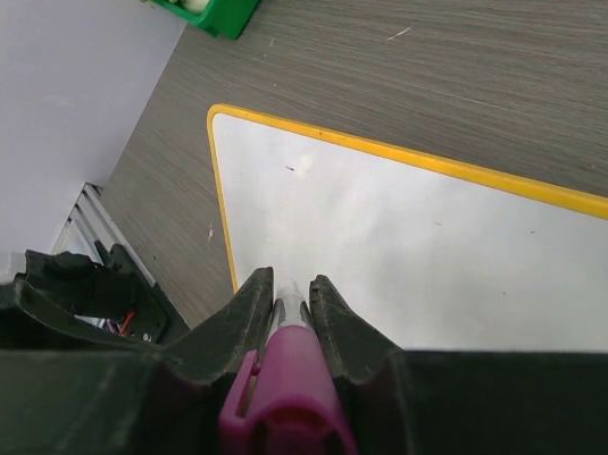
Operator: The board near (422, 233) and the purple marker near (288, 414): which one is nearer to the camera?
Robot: The purple marker.
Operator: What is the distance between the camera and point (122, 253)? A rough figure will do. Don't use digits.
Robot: Sixty-two centimetres.
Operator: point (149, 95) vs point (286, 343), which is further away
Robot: Point (149, 95).
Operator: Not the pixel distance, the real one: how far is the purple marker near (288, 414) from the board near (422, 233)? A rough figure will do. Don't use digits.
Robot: Sixteen centimetres.
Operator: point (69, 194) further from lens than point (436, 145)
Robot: Yep.
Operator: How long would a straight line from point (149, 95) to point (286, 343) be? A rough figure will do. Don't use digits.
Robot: Seventy-nine centimetres.
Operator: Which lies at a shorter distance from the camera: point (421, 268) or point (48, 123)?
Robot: Point (421, 268).
